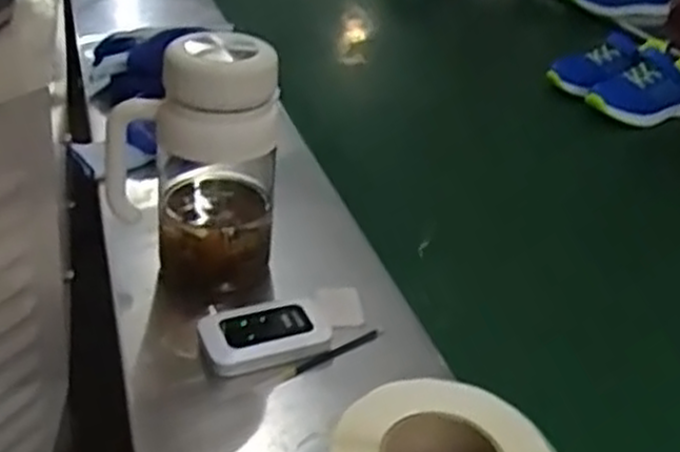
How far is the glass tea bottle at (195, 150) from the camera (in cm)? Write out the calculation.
Edge pixels: (200, 30), (186, 296)
Physical size ≈ 22.4 cm
Size in the image = √((200 - 186)² + (296 - 30)²) = 266 px
Focal length ≈ 800 px
Depth = focal length · physical size / size in the image = 800 · 22.4 / 266 = 67.4 cm
